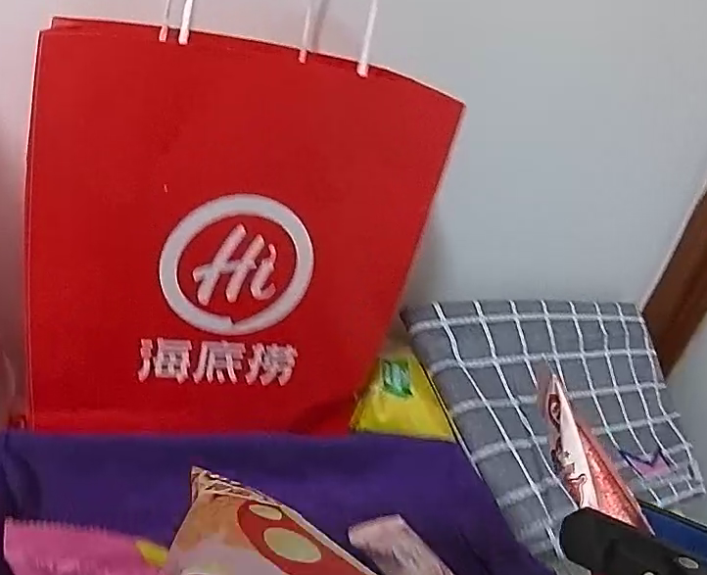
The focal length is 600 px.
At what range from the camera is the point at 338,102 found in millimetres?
303

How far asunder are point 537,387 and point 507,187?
0.179m

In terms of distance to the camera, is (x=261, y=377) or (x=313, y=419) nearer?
(x=261, y=377)

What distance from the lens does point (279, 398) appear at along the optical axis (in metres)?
0.384

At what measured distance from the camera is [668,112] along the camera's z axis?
1.837 feet

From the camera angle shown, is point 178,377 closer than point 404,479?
Yes

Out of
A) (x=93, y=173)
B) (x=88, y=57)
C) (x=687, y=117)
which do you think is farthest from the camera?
(x=687, y=117)

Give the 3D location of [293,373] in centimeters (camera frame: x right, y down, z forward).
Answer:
(-3.8, 5.5, 37.9)

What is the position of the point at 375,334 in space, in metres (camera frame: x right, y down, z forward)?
(0.014, 0.030, 0.392)

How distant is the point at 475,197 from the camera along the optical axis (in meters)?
0.518

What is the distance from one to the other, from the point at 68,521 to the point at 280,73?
0.906 feet

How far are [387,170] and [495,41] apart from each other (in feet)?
0.657

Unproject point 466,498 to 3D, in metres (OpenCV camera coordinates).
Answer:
(0.085, 0.147, 0.410)

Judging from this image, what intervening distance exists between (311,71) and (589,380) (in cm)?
42.6

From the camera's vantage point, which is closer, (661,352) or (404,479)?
(404,479)

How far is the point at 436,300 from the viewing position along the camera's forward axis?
555 mm

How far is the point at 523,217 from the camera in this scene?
55.5cm

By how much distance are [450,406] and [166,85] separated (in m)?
0.314

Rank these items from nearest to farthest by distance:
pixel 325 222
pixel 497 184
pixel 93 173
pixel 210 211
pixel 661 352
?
pixel 93 173
pixel 210 211
pixel 325 222
pixel 497 184
pixel 661 352

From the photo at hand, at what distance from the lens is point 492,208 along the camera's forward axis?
53.3 centimetres

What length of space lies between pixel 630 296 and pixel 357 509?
47.4 centimetres

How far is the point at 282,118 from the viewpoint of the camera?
0.294 metres

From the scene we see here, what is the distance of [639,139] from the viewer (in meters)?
0.563
